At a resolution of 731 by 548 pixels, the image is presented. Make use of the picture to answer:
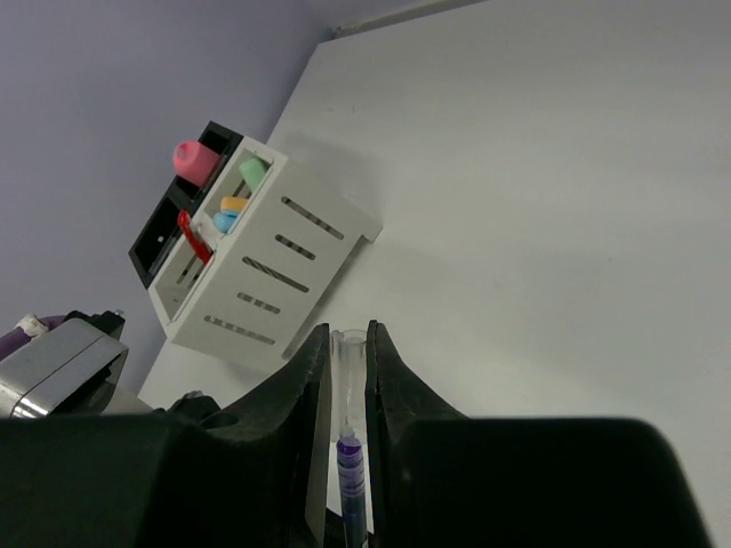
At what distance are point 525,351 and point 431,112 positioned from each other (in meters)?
0.289

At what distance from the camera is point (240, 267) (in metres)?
0.390

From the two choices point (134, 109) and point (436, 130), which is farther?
point (134, 109)

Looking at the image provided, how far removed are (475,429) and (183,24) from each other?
2.412 ft

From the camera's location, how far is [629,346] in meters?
0.273

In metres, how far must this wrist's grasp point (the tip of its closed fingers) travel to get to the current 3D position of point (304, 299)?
0.298

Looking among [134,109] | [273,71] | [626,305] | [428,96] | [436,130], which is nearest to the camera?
[626,305]

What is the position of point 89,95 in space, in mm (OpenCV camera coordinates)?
(-352, -230, 565)

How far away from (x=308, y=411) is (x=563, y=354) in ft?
0.839

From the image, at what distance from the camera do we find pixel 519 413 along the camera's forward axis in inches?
11.79

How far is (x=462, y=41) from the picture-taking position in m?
0.501

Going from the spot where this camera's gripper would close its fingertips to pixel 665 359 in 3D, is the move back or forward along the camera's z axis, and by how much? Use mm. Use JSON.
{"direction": "forward", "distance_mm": 109}

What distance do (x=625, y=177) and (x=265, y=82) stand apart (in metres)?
0.575

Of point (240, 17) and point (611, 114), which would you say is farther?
point (240, 17)

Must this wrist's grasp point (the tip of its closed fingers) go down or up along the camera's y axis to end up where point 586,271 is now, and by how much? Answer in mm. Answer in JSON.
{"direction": "up", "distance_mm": 23}

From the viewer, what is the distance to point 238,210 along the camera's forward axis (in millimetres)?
401

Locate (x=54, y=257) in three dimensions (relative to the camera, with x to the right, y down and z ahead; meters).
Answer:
(-0.406, -0.026, 0.579)

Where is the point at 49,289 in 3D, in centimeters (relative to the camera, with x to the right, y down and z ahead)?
(-41.5, 1.6, 58.2)

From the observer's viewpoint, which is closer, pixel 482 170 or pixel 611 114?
pixel 611 114

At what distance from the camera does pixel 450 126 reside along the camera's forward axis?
457 millimetres

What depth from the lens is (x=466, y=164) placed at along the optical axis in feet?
1.380

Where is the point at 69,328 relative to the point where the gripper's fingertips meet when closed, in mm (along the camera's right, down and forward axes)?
(-99, -1, 7)

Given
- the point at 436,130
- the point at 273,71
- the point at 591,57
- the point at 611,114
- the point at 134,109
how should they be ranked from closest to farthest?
the point at 611,114, the point at 591,57, the point at 436,130, the point at 134,109, the point at 273,71

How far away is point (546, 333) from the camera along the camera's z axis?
1.014 feet

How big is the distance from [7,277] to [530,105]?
0.629 metres

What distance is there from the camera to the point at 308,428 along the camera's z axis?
8.1 centimetres

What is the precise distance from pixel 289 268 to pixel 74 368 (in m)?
0.275
